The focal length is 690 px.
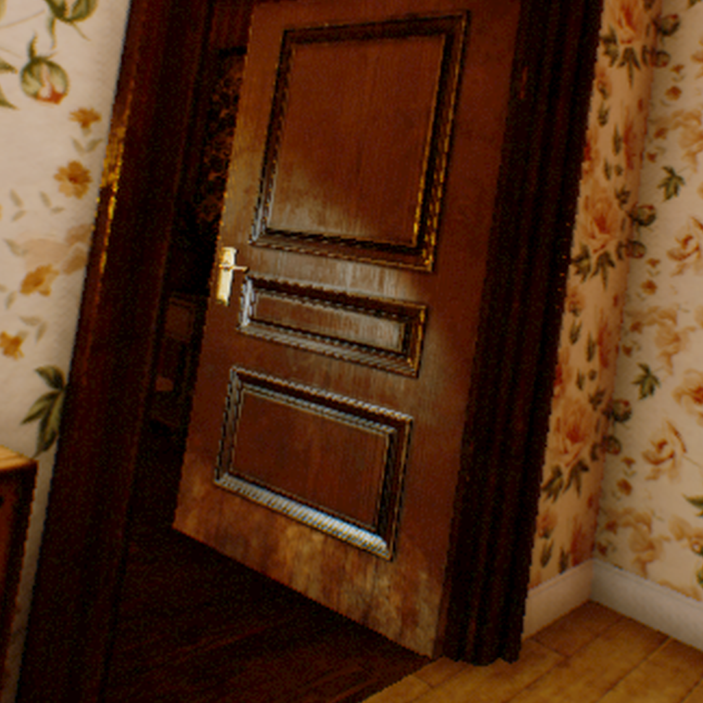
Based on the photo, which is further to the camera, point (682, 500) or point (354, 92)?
point (682, 500)

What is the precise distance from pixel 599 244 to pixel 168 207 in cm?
189

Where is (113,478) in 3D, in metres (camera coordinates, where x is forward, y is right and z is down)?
(1.30, -0.42, 0.21)

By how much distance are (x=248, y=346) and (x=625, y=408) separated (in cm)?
156

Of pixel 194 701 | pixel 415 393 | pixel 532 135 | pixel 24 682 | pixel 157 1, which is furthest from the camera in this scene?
pixel 415 393

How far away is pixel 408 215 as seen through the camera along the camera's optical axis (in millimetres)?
2406

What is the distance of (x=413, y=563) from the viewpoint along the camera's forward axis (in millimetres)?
2471

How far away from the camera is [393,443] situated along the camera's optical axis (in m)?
2.50

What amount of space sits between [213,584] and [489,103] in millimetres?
1963

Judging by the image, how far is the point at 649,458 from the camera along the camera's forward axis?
2.84m

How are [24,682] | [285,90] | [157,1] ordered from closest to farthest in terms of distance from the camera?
[157,1]
[24,682]
[285,90]

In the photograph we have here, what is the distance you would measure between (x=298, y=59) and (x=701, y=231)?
1.75 m

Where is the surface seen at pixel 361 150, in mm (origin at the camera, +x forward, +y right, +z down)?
(2510, 37, -760)

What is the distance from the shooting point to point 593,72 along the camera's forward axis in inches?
88.0

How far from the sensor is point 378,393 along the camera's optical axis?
252cm

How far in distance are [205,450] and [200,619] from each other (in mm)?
726

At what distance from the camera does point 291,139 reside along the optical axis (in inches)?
106

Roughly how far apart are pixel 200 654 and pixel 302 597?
50 centimetres

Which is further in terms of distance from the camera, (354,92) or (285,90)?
(285,90)

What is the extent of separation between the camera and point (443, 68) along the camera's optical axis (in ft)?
7.58

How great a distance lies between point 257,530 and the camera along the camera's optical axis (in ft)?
9.41

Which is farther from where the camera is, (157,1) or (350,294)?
(350,294)

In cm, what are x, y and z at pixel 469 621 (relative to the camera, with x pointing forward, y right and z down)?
(245, 39, 84)
